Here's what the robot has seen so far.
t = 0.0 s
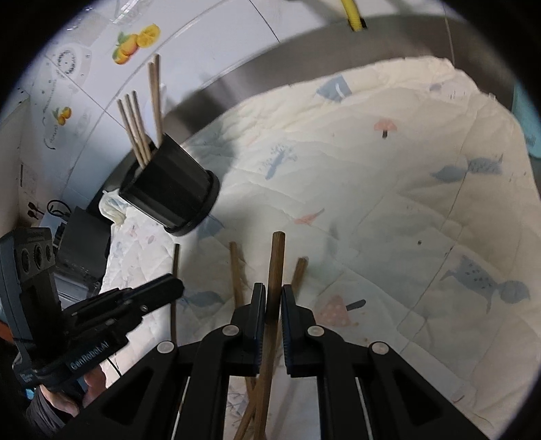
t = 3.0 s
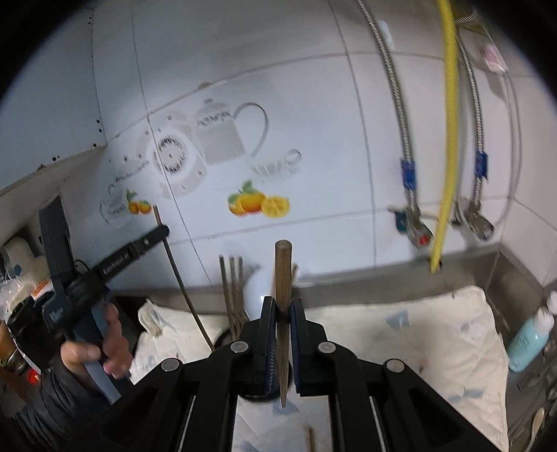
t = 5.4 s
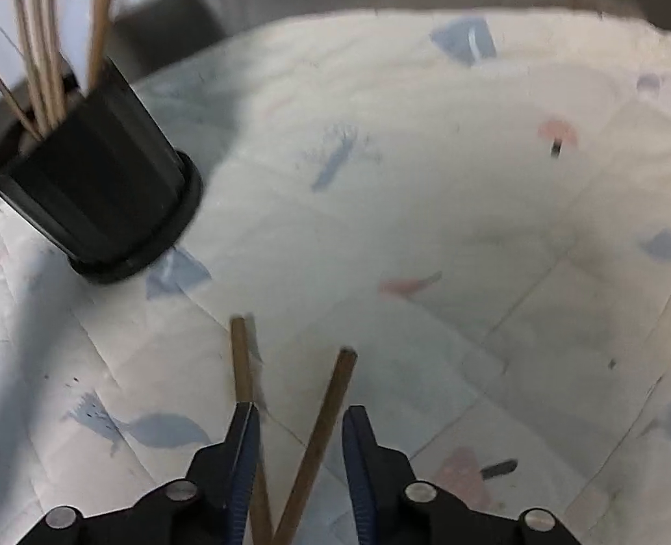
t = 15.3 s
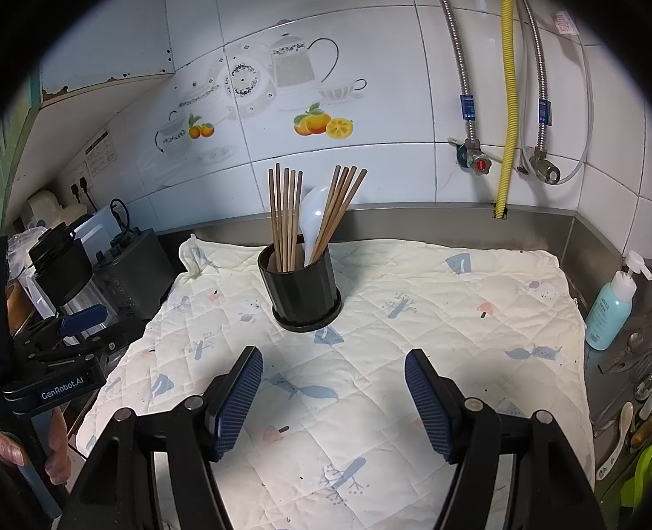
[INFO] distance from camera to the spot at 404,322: 0.36 meters
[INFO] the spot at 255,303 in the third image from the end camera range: 0.33 meters
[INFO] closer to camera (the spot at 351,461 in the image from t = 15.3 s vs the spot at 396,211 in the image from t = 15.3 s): the spot at 351,461 in the image from t = 15.3 s
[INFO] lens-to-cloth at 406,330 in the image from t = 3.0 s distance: 0.33 meters
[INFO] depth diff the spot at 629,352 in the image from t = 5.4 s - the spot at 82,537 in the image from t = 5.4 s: 0.08 meters
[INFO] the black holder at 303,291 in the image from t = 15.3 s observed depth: 0.35 meters
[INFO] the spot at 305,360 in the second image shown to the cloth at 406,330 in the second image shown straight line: 0.38 meters
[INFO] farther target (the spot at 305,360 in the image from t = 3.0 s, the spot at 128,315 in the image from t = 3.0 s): the spot at 128,315 in the image from t = 3.0 s
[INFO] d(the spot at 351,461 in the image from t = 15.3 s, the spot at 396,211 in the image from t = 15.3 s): 0.38 meters
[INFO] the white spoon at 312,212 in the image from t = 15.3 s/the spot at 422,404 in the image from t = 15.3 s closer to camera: the spot at 422,404 in the image from t = 15.3 s
